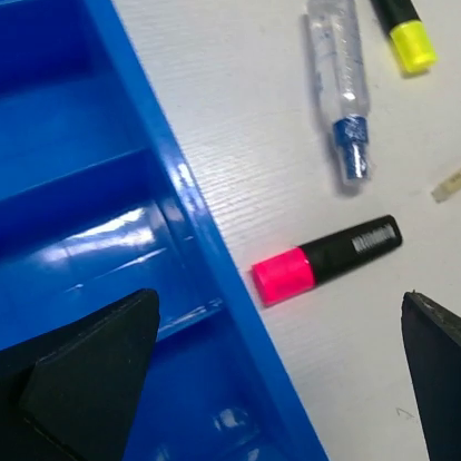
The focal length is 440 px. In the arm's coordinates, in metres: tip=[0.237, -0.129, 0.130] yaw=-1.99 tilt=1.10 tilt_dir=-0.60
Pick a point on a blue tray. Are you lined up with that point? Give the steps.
Blue tray: at (75, 206)
Where the gripper would land if lowered straight down: (252, 307)
Gap right in the picture: about -0.080 m
Gap up in the picture: about 0.053 m
Picture right, in the arm's axes = (cos(yaw), sin(yaw)) = (cos(-1.99), sin(-1.99)) = (-0.407, -0.913)
Picture up, in the arm's axes = (-sin(yaw), cos(yaw)) = (0.913, -0.407)
Move = gap right * picture right + gap up * picture up = -0.080 * (-0.407, -0.913) + 0.053 * (0.913, -0.407) = (0.081, 0.051) m
New position = tip + move = (0.237, -0.129) + (0.081, 0.051) = (0.318, -0.078) m
Length of the move = sqrt(0.081^2 + 0.051^2) = 0.096 m
Lined up (within 0.02 m)? 0.096 >= 0.02, so no
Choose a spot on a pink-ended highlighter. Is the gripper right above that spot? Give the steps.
Pink-ended highlighter: at (295, 271)
Where the gripper would land if lowered straight down: (252, 307)
Gap right in the picture: about 0.043 m
Gap up in the picture: about 0.026 m
Picture right, in the arm's axes = (cos(yaw), sin(yaw)) = (cos(-1.99), sin(-1.99)) = (-0.407, -0.913)
Picture up, in the arm's axes = (-sin(yaw), cos(yaw)) = (0.913, -0.407)
Move = gap right * picture right + gap up * picture up = 0.043 * (-0.407, -0.913) + 0.026 * (0.913, -0.407) = (0.006, -0.050) m
New position = tip + move = (0.237, -0.129) + (0.006, -0.050) = (0.243, -0.179) m
Length of the move = sqrt(0.006^2 + (-0.050)^2) = 0.050 m
Lined up (within 0.02 m)? 0.050 >= 0.02, so no
